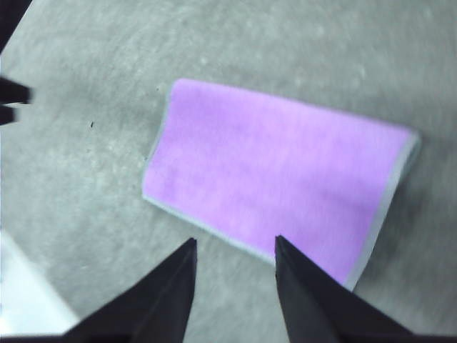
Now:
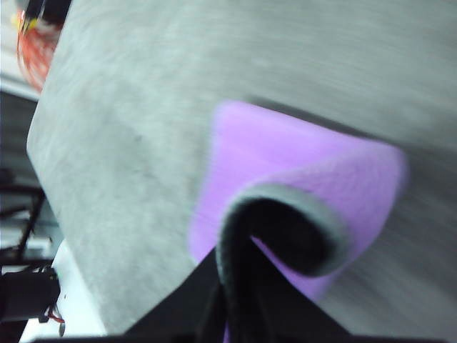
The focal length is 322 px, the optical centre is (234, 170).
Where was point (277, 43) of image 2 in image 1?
[211, 48]
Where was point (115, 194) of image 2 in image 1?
[66, 173]
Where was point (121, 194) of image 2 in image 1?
[72, 172]
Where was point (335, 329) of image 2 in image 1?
on the gripper
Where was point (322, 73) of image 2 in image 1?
[241, 62]
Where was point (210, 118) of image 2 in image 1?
[160, 100]
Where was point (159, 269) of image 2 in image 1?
[114, 218]
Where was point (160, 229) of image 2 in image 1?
[114, 188]
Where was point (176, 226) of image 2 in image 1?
[130, 181]
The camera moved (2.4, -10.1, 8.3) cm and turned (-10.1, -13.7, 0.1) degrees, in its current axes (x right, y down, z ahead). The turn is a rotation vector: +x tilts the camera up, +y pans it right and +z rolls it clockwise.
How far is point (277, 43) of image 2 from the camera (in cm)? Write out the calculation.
Match in image 1: (211, 48)
Lens distortion: small
Without the rotation = (211, 48) rotated by (10.1, 13.7, -0.1) degrees = (290, -25)
Disparity in y = -25 - 43 = -68 px
Pixels from centre = -25 - 170 = -195 px
Depth = (focal length * move down - pixels from centre * move ahead) / disparity = (322 * (-10.1) - (-195) * 8.3) / (-68) = (-3252.2 - (-1618.5)) / (-68) = -1633.7 / (-68) = 24.0 cm
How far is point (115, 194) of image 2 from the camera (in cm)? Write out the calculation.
Match in image 1: (66, 173)
Lens distortion: small
Without the rotation = (66, 173) rotated by (10.1, 13.7, -0.1) degrees = (153, 118)
Disparity in y = 118 - 194 = -76 px
Pixels from centre = 118 - 170 = -52 px
Depth = (focal length * move down - pixels from centre * move ahead) / disparity = (322 * (-10.1) - (-52) * 8.3) / (-76) = (-3252.2 - (-431.6)) / (-76) = -2820.6 / (-76) = 37.1 cm
